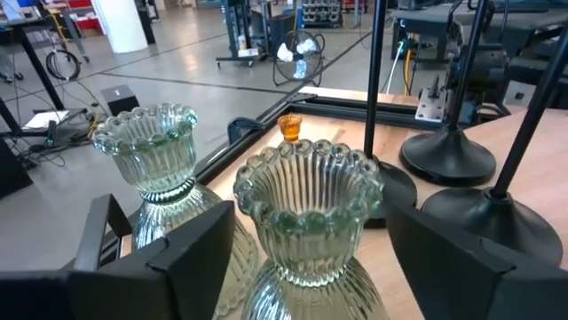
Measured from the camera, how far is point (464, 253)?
0.220 ft

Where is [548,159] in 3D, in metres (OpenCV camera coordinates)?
(0.221, -0.003, 0.240)

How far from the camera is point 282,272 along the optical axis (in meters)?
0.101

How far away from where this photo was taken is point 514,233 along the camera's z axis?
168mm

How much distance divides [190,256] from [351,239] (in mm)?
48

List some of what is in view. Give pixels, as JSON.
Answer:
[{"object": "green holder", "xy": [306, 214]}]

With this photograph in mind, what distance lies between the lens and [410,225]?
90 millimetres

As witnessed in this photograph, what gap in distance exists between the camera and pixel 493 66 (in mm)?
476

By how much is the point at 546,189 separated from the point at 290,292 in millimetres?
219

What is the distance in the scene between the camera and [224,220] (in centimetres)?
9.1

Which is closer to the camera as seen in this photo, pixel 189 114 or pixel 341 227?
pixel 341 227

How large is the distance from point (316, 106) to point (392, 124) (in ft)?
0.590

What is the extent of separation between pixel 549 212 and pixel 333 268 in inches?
7.29

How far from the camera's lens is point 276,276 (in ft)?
0.342

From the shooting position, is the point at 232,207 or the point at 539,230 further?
the point at 539,230

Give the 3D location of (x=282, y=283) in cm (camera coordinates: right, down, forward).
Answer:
(-0.1, 4.3, 10.2)

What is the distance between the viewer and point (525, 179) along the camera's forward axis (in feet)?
0.722

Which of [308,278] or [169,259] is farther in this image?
[308,278]
